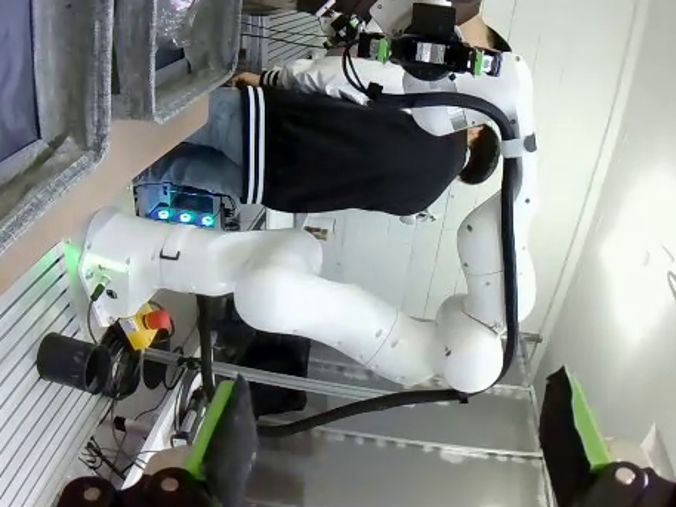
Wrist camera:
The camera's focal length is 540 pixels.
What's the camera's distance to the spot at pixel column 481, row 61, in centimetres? 50.7 cm
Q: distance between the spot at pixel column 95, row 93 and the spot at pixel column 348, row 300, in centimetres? 46.1 cm
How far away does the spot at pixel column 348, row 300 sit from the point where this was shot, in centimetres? 79.0 cm
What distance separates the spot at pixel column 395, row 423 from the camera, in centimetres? 339.5 cm
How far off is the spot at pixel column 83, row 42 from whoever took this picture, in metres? 0.460 m
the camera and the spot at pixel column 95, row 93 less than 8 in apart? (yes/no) no
